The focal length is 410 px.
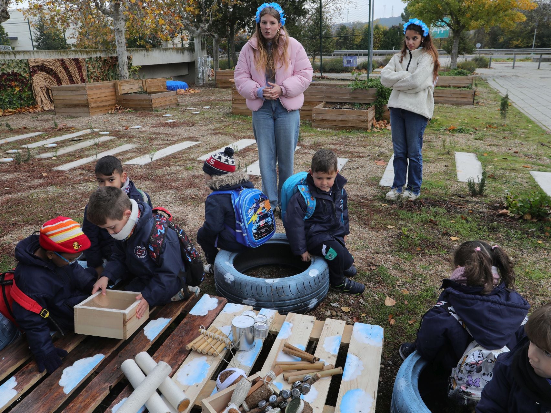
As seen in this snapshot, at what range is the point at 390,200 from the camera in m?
5.07

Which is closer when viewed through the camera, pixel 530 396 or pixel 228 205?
pixel 530 396

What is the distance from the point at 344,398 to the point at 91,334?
1.45 m

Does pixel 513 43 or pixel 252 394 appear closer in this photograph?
pixel 252 394

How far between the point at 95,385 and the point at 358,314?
181 centimetres

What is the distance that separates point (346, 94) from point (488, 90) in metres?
9.95

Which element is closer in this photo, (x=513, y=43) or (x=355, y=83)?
(x=355, y=83)

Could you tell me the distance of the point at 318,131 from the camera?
901 cm

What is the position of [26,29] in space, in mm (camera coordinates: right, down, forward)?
(-19767, -14068, 32611)

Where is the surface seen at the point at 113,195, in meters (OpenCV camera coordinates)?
(-0.98, -0.07, 2.47)

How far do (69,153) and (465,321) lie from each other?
747 cm

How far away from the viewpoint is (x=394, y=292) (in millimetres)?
3287

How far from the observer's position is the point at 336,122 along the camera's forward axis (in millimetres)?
9191

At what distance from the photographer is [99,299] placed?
99.3 inches

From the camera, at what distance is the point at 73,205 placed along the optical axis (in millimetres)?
5092

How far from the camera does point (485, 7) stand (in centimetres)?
2050

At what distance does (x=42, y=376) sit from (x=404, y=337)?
7.19 feet

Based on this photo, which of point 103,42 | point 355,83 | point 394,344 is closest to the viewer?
point 394,344

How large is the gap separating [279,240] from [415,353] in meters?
1.56

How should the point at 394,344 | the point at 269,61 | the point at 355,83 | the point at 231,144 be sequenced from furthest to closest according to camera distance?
the point at 355,83, the point at 231,144, the point at 269,61, the point at 394,344

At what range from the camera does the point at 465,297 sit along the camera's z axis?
79.0 inches

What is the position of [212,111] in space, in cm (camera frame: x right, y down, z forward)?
(-187, -282, 1212)

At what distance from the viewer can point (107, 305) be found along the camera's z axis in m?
2.57
